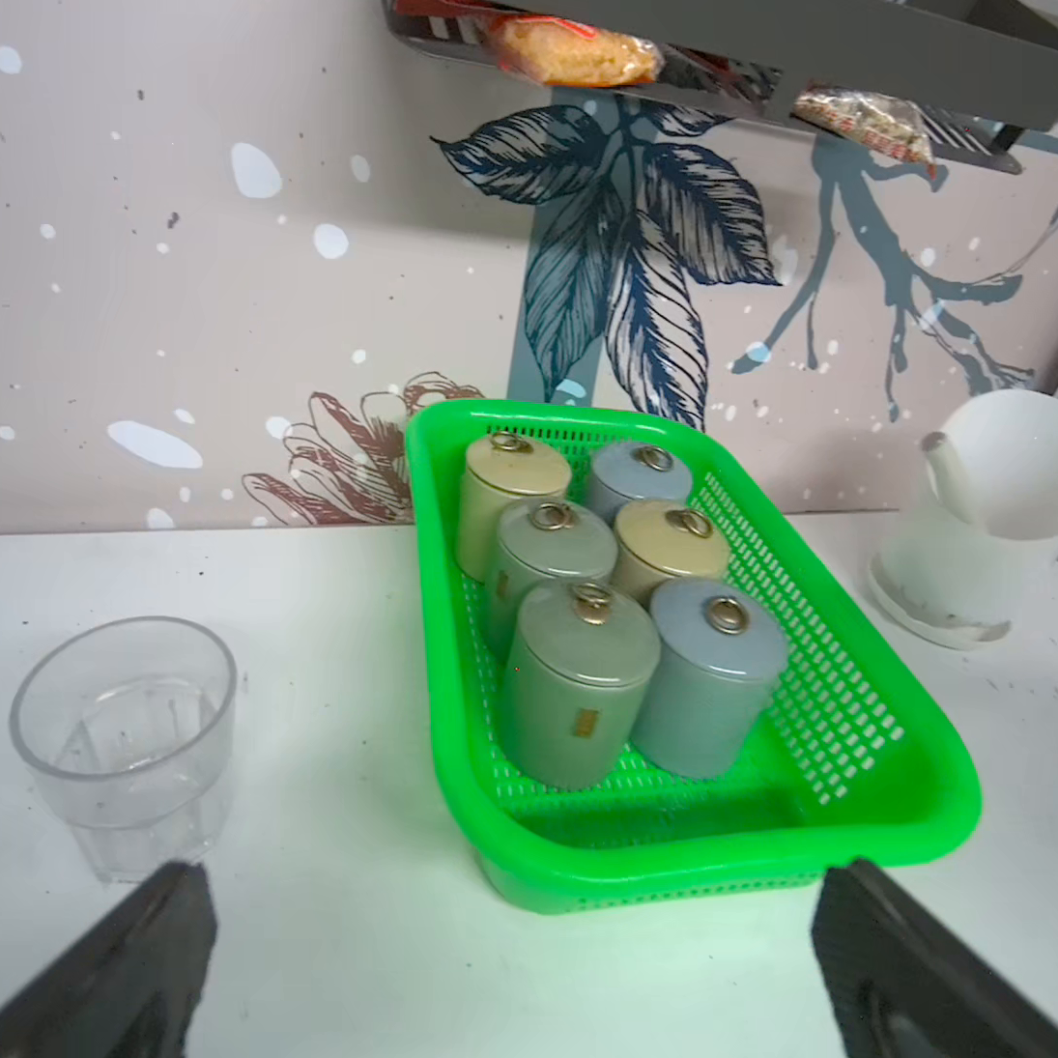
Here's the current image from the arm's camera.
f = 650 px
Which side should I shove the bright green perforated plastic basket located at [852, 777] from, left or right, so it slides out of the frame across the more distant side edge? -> right
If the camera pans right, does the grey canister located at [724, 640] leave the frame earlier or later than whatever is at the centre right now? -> later
